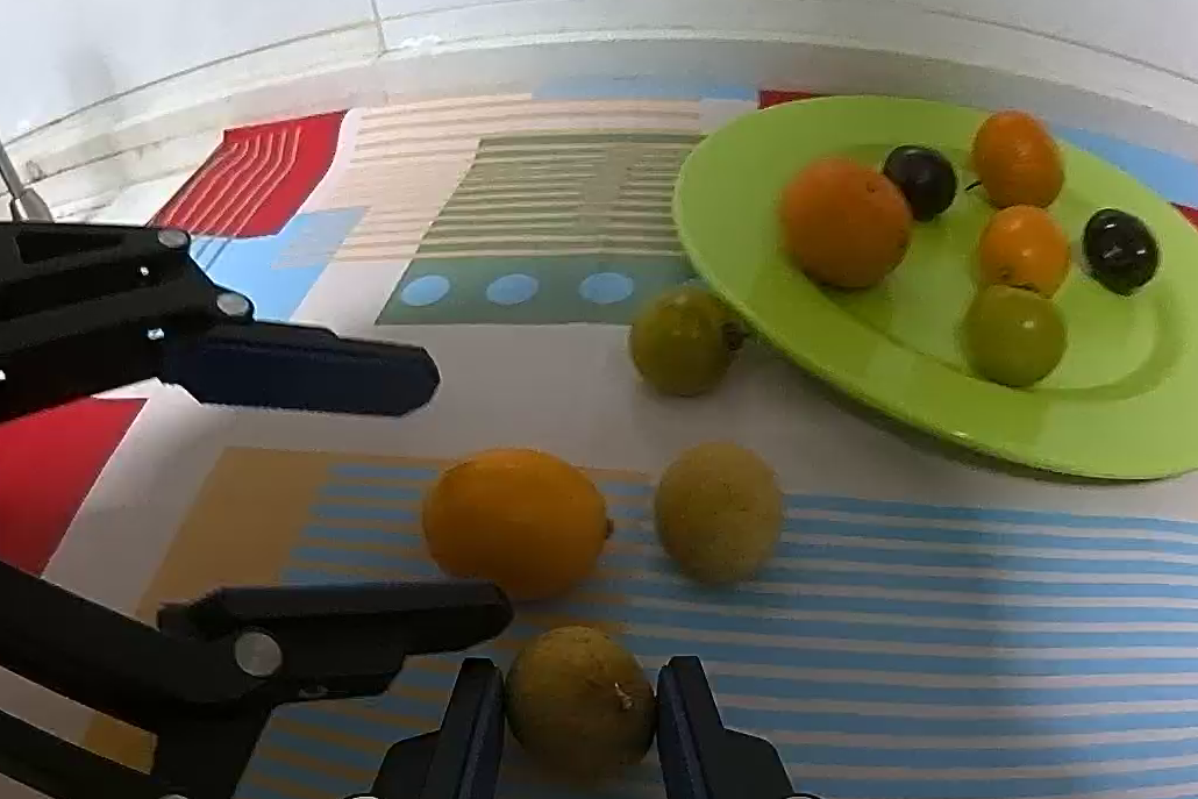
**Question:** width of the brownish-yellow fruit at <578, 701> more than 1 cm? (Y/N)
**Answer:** Y

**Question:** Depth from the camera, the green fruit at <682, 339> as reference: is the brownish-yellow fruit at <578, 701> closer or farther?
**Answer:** closer

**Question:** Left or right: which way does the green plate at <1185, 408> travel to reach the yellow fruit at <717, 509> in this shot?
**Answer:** left

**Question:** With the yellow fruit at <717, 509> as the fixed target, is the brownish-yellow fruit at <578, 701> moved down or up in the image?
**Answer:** up

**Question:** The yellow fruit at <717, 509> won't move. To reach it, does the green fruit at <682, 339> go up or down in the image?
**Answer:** down

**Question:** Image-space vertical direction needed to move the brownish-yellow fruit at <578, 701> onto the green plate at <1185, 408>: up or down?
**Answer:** up

